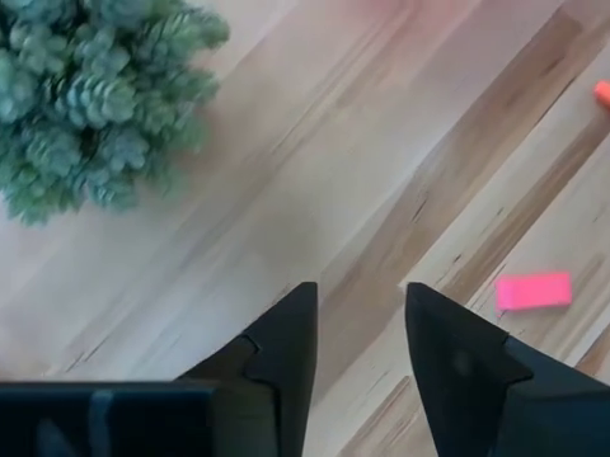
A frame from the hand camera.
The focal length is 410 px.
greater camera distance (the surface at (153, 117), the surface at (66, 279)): the surface at (66, 279)
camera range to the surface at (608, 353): 28 centimeters
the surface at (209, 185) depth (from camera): 28 centimeters
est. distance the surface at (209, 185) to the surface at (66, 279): 11 centimeters
